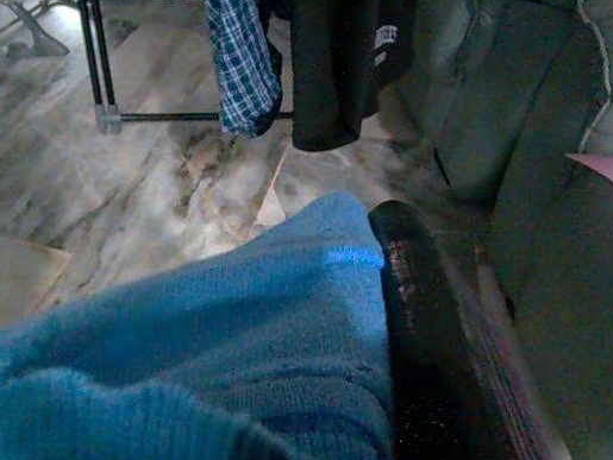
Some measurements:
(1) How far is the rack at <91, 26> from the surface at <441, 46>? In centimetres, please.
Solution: About 72.8 centimetres.
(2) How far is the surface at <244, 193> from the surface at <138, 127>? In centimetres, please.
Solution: About 34.1 centimetres.
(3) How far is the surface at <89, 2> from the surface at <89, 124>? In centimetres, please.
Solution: About 28.8 centimetres.
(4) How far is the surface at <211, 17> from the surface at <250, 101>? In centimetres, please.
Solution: About 10.6 centimetres.
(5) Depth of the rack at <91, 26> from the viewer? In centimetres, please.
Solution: 102.0 centimetres from the camera.
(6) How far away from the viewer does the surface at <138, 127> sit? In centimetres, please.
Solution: The surface at <138, 127> sits about 118.0 centimetres away.
